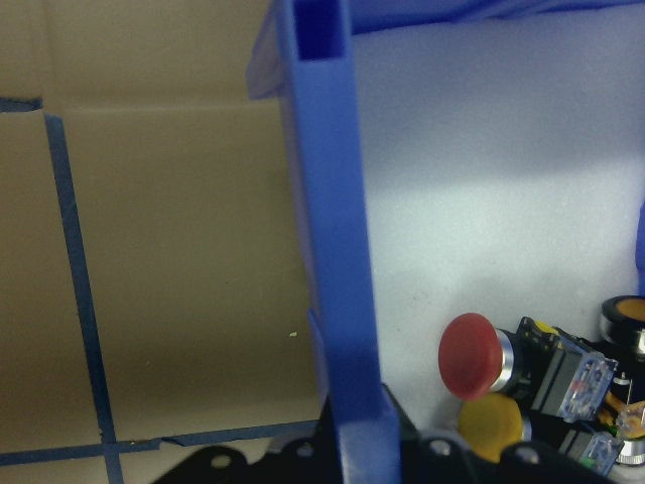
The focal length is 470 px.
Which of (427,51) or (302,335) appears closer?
(427,51)

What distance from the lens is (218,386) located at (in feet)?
1.09

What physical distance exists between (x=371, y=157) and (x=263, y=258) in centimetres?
10.6

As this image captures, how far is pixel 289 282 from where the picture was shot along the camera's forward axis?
0.32 m

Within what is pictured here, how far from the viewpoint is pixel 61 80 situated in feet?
0.90

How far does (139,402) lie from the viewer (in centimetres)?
32.6

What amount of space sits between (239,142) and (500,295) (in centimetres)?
19.3

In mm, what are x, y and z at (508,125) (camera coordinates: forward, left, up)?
(270, -105, 67)

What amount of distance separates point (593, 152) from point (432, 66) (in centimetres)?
11.9

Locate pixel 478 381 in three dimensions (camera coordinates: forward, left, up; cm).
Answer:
(26.2, -8.5, -7.9)

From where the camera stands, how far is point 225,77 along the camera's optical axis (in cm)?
28.6

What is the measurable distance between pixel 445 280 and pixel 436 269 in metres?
0.01

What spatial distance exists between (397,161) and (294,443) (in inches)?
7.04

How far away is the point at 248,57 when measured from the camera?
0.934 ft

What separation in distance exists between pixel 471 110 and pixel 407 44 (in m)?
0.05

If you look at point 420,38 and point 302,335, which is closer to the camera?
point 420,38

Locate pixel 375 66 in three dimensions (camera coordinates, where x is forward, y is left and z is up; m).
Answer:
(0.244, -0.026, 0.092)

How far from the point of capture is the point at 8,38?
267 mm

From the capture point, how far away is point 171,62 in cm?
28.0

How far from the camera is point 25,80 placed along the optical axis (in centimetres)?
27.3
